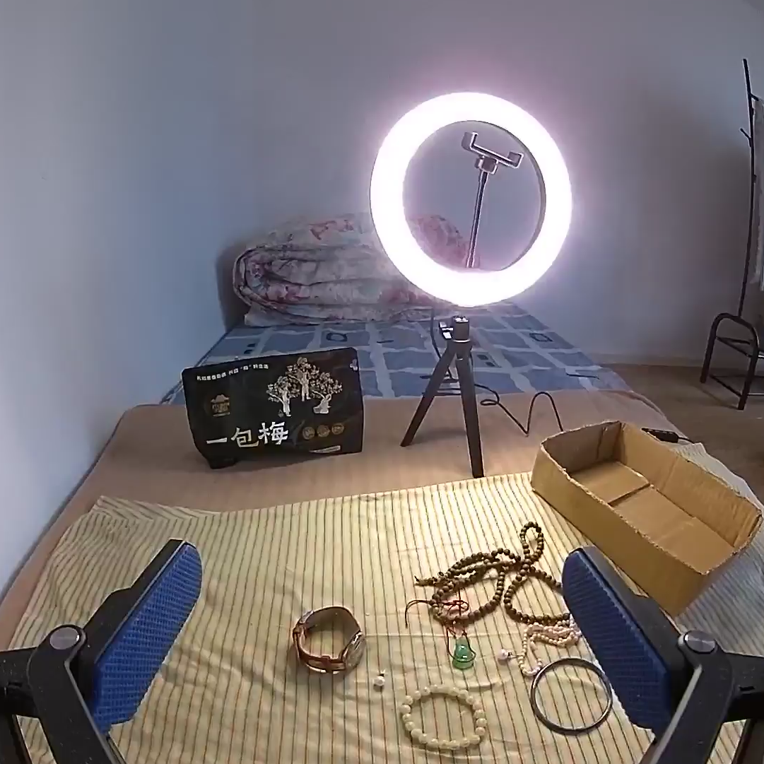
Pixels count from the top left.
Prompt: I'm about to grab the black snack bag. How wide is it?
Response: 130 millimetres

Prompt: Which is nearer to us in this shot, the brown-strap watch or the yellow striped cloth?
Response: the brown-strap watch

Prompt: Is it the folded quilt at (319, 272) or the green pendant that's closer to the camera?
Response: the green pendant

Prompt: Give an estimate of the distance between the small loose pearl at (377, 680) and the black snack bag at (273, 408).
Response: 368 millimetres

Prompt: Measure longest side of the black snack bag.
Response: 236 millimetres

